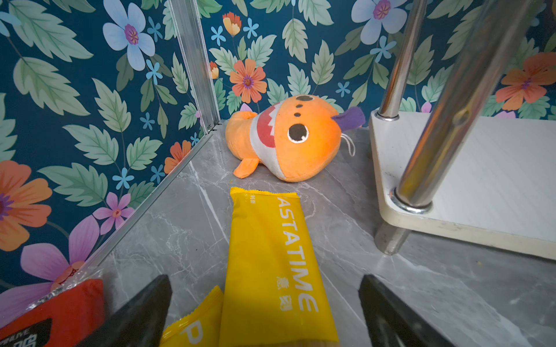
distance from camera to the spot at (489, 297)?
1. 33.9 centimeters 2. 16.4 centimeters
2.
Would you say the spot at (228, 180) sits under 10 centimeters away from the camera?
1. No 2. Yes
1.
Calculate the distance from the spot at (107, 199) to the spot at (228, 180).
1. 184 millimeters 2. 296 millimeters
1.
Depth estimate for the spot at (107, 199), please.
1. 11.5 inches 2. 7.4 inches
1.
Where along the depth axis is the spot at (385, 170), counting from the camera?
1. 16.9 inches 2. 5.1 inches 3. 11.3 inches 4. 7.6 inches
4.
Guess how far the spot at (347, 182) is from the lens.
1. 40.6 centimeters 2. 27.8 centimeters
2.
